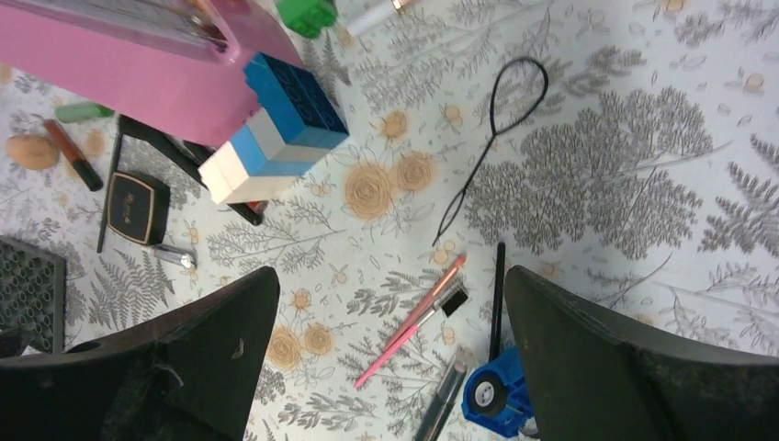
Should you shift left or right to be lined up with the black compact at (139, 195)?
left
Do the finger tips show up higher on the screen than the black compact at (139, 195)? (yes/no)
no
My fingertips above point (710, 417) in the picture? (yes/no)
yes
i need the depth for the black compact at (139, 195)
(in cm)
38.8 cm
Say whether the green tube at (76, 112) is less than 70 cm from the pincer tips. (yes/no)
yes
